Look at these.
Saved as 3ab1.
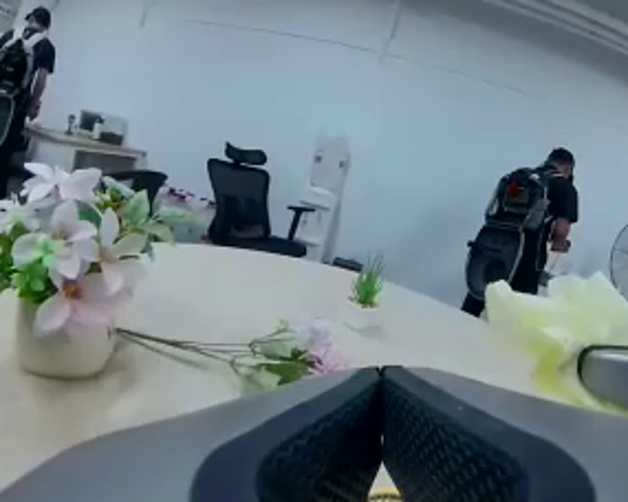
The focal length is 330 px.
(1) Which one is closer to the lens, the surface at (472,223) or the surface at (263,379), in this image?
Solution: The surface at (263,379)
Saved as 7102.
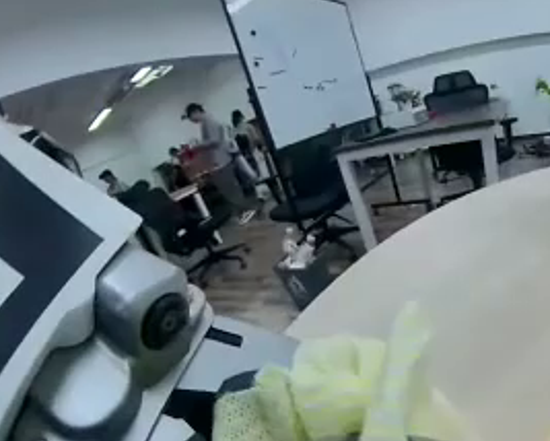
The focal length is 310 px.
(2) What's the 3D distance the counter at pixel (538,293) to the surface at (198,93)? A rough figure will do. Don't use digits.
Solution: Five hundred fifty-one centimetres
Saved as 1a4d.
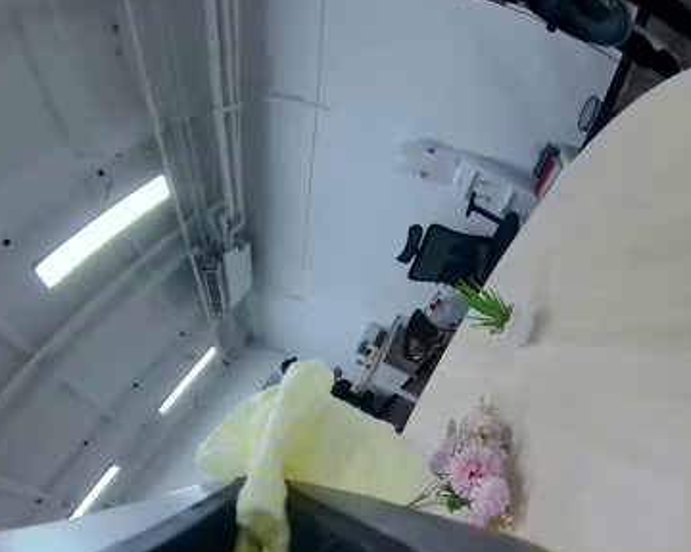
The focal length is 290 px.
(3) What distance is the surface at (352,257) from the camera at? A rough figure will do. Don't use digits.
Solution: Three hundred sixty-two centimetres
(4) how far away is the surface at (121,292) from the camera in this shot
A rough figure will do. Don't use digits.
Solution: Two hundred seventy centimetres
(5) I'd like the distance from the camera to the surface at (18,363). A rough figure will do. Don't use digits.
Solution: One hundred fifty-nine centimetres
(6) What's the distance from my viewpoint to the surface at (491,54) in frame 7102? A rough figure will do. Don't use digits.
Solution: Three hundred forty-one centimetres
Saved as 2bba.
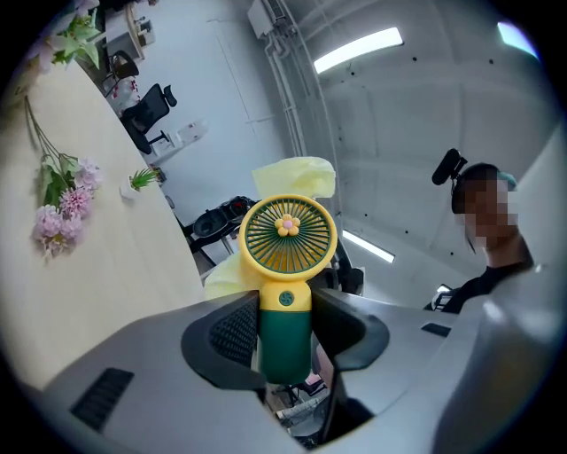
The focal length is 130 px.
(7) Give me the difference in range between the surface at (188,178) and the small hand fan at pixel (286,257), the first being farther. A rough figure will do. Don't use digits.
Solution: Two hundred centimetres
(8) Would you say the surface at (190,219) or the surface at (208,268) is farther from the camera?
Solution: The surface at (208,268)
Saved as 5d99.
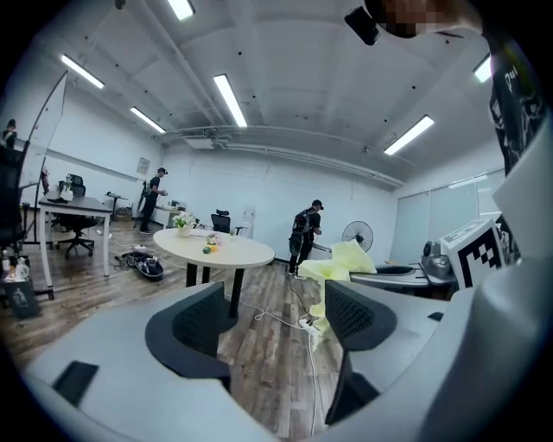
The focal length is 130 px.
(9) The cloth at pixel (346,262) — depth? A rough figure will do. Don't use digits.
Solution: Seventeen centimetres
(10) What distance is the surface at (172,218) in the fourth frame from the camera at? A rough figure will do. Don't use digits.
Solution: Fifty-five centimetres
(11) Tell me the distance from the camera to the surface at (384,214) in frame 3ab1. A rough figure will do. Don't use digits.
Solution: Two hundred eighty-six centimetres
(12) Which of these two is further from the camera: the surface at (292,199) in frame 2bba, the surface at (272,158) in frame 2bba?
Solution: The surface at (272,158) in frame 2bba
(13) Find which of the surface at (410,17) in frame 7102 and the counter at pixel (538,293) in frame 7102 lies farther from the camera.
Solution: The surface at (410,17) in frame 7102
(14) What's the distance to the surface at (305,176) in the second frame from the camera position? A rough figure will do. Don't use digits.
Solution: One hundred ninety-five centimetres
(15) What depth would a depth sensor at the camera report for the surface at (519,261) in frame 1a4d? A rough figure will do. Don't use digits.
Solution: Sixty-four centimetres
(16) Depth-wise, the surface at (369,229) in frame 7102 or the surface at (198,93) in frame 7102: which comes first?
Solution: The surface at (369,229) in frame 7102
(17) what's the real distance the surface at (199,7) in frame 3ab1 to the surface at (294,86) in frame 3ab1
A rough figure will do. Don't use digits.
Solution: One hundred forty-eight centimetres
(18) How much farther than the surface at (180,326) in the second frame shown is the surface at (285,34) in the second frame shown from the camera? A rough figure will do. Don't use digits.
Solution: One hundred seventy-two centimetres
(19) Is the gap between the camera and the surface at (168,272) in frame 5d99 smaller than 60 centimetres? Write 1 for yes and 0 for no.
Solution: 0
